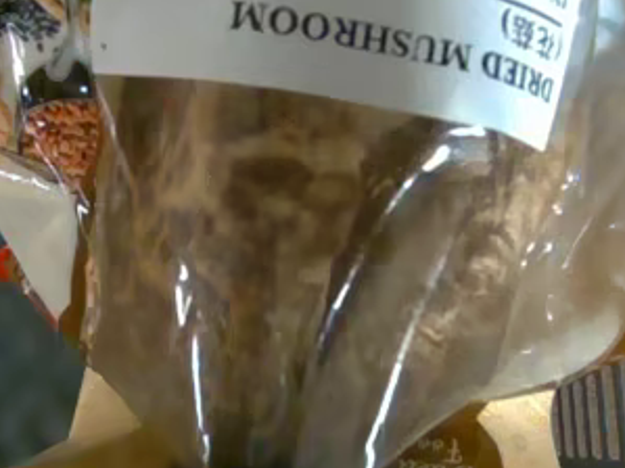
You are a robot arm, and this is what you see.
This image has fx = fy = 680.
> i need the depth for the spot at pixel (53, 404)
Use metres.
0.369 metres.
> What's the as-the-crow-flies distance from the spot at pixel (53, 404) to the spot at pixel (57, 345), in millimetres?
32 millimetres.
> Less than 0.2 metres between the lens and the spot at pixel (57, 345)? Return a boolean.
False
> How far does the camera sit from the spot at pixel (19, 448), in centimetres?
36.5 centimetres.
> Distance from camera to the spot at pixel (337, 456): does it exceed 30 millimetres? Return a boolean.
True
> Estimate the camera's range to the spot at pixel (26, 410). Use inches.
14.6 inches.
